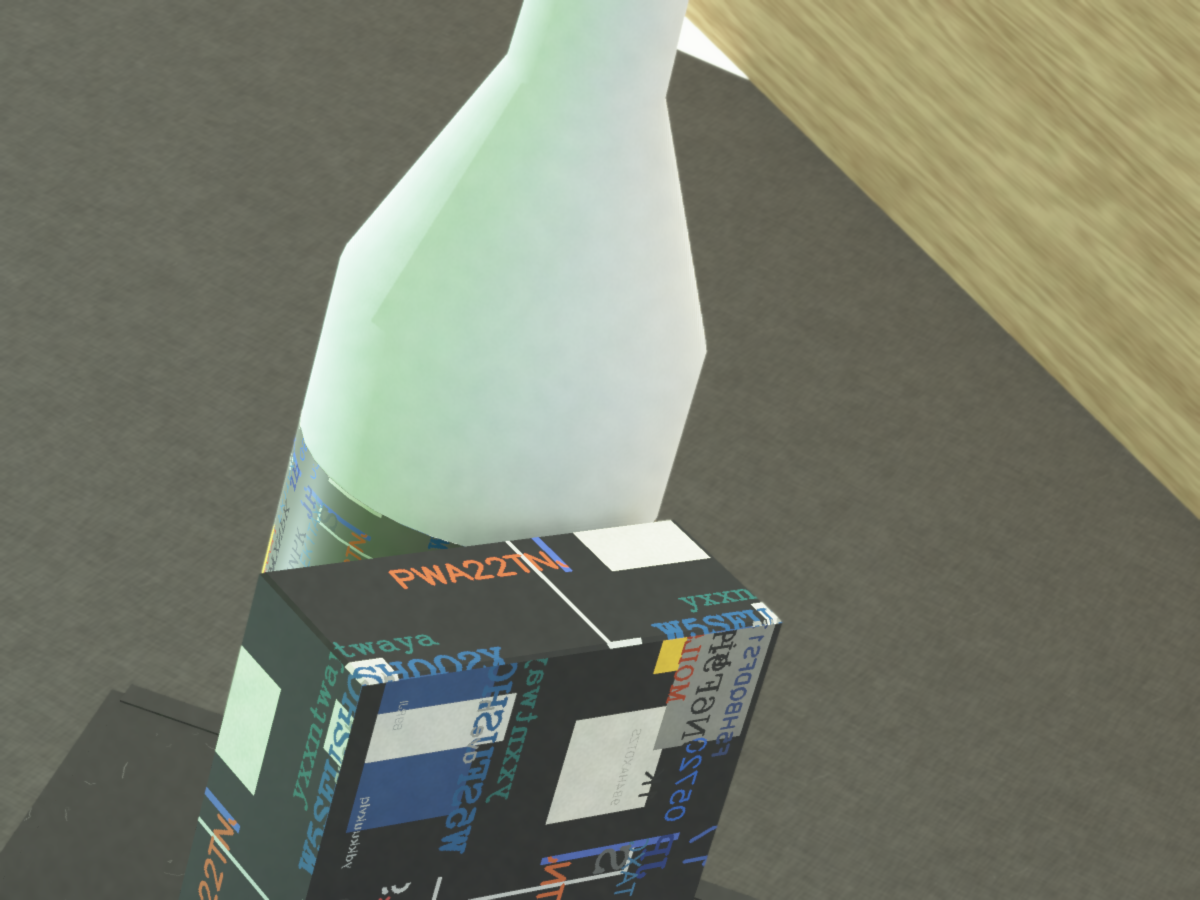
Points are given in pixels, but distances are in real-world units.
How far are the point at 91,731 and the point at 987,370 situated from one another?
13.068ft

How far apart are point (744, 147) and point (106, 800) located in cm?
439.9

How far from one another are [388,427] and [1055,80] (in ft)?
13.785

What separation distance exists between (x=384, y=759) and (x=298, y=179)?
164.84 inches

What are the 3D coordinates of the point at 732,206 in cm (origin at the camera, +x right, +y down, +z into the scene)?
(16.7, -30.8, 515.1)

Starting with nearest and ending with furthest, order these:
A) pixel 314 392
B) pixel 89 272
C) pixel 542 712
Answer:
pixel 542 712, pixel 314 392, pixel 89 272

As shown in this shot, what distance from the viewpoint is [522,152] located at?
30.86 inches

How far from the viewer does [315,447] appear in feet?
2.681

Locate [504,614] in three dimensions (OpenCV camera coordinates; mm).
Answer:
(-18, 31, 763)

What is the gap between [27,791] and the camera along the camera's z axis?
3.656 meters

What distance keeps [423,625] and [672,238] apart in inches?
3.92

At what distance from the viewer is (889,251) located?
5.152 meters

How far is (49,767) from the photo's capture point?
3697 millimetres

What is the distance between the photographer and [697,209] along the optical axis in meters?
5.116

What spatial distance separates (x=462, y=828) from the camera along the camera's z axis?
0.767 m

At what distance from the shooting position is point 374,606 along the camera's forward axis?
2.472 feet

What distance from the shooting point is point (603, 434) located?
0.796m

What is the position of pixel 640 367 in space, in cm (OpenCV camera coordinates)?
(0.8, -1.6, 79.5)

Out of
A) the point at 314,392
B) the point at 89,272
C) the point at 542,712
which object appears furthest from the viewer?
the point at 89,272

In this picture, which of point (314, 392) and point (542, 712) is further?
point (314, 392)

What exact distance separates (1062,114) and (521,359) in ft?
13.766

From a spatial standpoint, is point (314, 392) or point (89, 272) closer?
point (314, 392)
